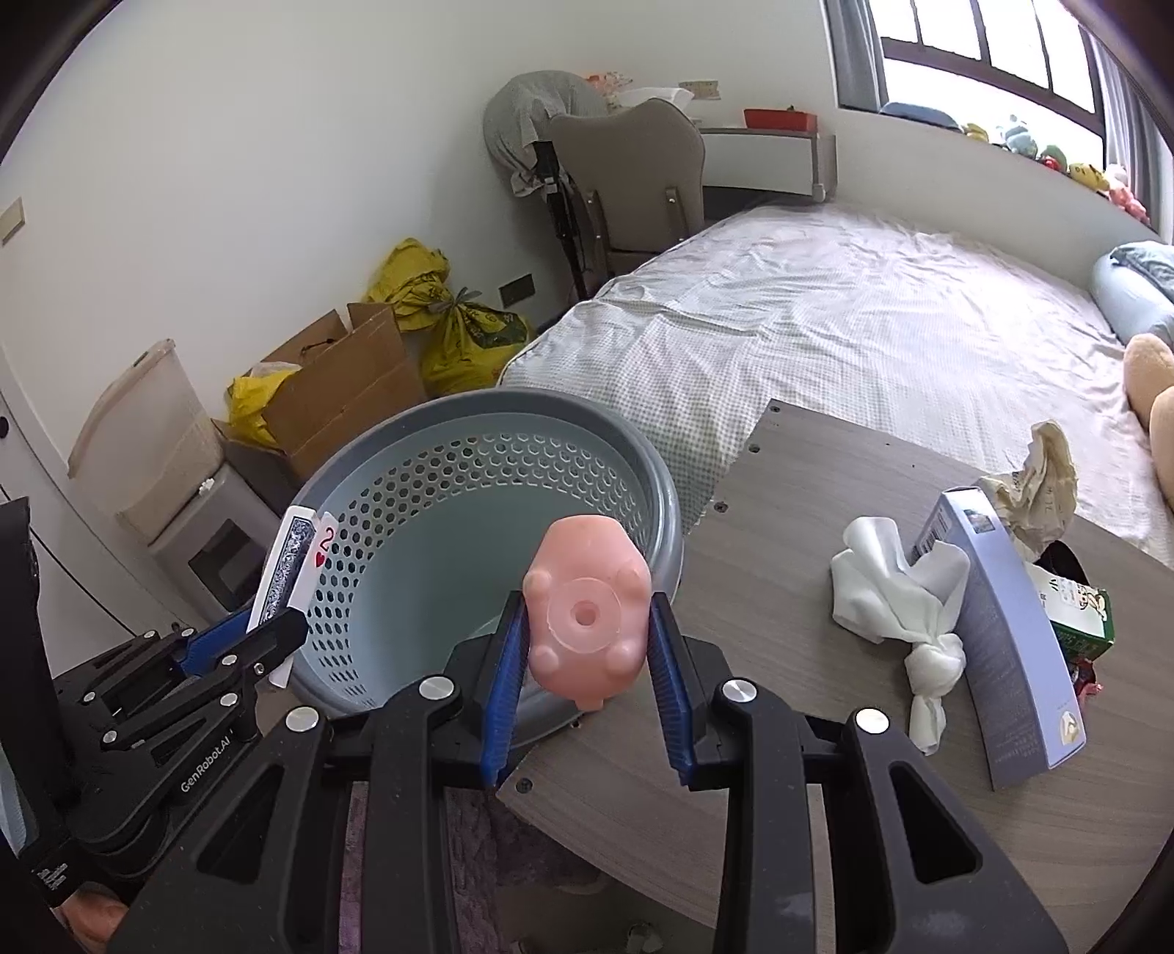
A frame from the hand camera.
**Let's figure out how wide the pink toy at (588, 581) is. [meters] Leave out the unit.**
0.028

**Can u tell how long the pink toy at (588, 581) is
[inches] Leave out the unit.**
2.0

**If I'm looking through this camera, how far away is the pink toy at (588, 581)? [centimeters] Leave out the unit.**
10.5

